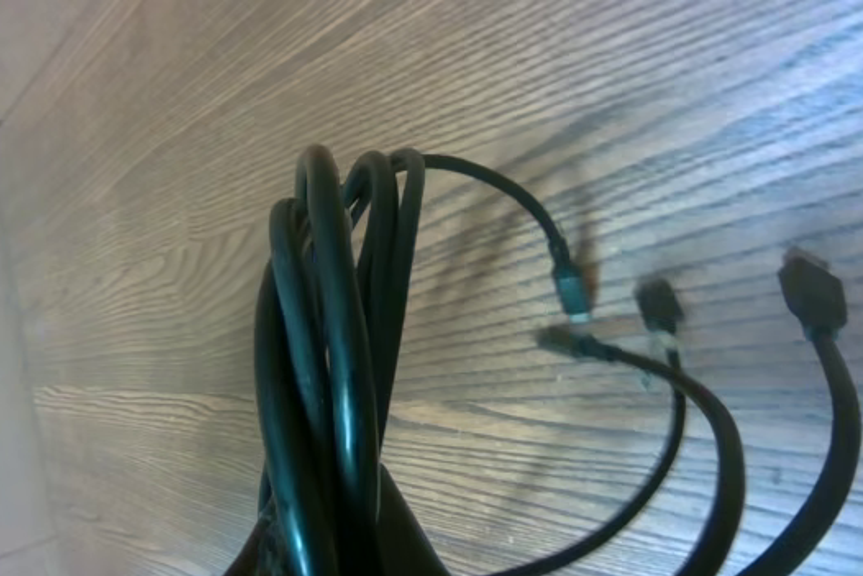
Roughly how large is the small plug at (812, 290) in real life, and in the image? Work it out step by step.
Actual size ≈ 2.8 cm
Edges: (789, 253), (837, 331)
Size in pixels = √((837 - 789)² + (331 - 253)²) = 92 px
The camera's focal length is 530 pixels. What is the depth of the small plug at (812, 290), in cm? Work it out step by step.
Distance = focal length × actual size / size in pixels = 530 × 2.8 / 92 = 16.1 cm
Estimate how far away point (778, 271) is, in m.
0.176
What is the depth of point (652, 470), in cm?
21.1
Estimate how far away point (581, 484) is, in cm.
23.1
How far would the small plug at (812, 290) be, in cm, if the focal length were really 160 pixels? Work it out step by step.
Distance = focal length × actual size / size in pixels = 160 × 2.8 / 92 = 4.9 cm
